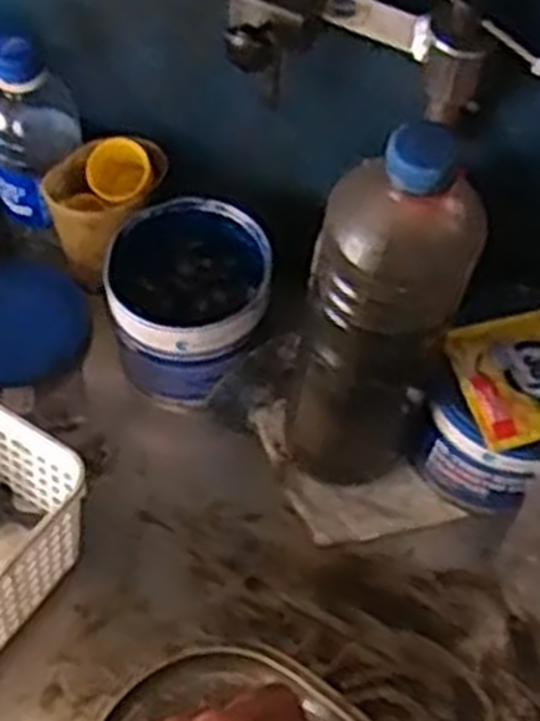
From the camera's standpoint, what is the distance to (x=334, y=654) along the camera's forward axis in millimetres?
629

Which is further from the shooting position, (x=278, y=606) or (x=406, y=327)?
(x=278, y=606)

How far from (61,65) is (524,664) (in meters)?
0.46

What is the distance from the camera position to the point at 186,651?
1.940 feet

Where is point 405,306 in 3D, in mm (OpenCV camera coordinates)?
(63, -25, 526)

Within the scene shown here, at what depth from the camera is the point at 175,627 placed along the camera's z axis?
0.63 meters

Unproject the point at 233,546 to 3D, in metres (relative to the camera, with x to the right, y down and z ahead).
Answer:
(-0.022, 0.113, 0.658)

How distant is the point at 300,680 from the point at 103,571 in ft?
0.45

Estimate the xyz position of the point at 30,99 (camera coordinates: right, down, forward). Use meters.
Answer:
(-0.151, -0.165, 0.685)

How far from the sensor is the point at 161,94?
0.70 m

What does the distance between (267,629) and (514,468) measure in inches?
6.59

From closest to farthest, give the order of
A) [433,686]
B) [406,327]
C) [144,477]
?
[406,327], [433,686], [144,477]

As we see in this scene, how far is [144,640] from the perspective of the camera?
0.62 meters

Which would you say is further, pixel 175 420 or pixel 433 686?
pixel 175 420

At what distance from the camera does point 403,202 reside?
1.636 ft

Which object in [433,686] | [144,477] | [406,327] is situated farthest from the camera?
[144,477]

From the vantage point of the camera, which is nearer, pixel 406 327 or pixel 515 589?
pixel 406 327

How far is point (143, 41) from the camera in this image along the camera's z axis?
2.253 feet

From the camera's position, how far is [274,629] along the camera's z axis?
2.076 feet

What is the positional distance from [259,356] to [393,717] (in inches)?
8.93

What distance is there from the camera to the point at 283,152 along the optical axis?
2.206 ft

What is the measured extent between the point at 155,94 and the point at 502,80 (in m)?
0.24

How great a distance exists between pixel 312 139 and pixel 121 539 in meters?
0.27
